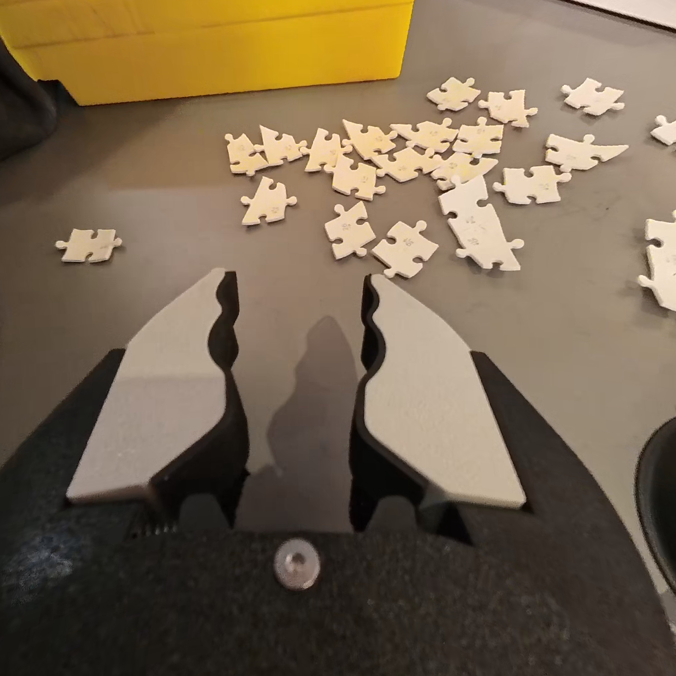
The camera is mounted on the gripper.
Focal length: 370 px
In this image, the depth of the spot at (651, 104) is roughly 246 mm.
Between the spot at (216, 314) and the spot at (513, 209), the one that lies farther from the camera is the spot at (513, 209).
The spot at (651, 104) lies at a distance from the spot at (362, 255) of about 217 mm.
